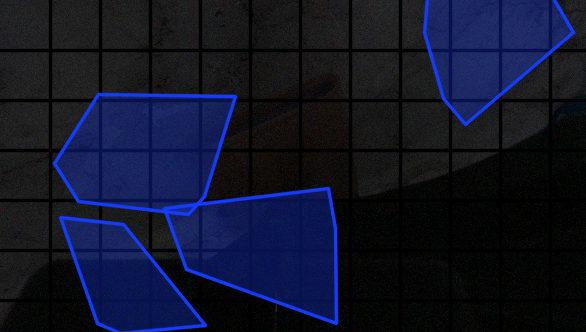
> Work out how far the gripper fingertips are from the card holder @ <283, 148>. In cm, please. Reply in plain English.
That's about 3.1 centimetres.
